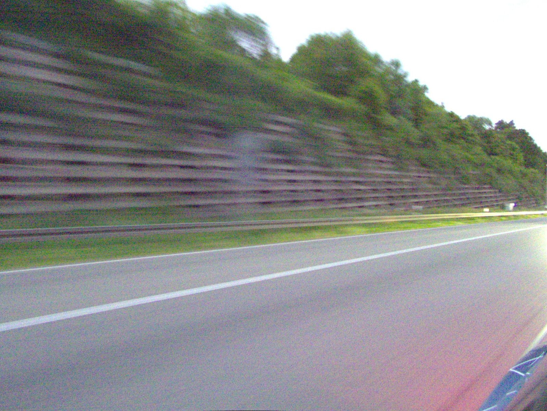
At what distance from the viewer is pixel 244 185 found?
17714mm

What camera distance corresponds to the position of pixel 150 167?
14169mm

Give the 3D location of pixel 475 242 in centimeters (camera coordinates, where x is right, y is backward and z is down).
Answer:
(763, -1353, 134)

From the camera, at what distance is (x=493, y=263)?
8695 millimetres

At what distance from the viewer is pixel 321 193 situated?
2222 centimetres

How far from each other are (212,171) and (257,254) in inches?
311

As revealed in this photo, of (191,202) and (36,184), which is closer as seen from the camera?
(36,184)

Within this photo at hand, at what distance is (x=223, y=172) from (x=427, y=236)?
9.84 m

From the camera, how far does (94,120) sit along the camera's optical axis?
13.2 metres

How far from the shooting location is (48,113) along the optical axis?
38.5 ft

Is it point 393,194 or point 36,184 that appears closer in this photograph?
point 36,184

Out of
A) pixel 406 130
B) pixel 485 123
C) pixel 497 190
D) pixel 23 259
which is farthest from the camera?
pixel 485 123

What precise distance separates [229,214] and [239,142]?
355 centimetres

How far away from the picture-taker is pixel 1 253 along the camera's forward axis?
7.44 metres

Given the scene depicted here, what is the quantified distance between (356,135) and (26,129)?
70.4 feet

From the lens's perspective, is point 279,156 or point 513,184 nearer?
point 279,156

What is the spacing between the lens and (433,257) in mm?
9613

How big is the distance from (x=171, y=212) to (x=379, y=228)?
428 inches

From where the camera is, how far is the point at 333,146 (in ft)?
80.0

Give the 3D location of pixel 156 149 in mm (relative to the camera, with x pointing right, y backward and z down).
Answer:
(-5138, -14480, -2364)

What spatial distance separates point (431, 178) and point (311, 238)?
25.7 metres

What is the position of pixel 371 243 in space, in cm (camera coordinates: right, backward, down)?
(352, -1262, 132)

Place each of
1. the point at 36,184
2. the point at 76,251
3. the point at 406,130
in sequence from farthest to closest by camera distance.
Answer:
the point at 406,130 > the point at 36,184 > the point at 76,251
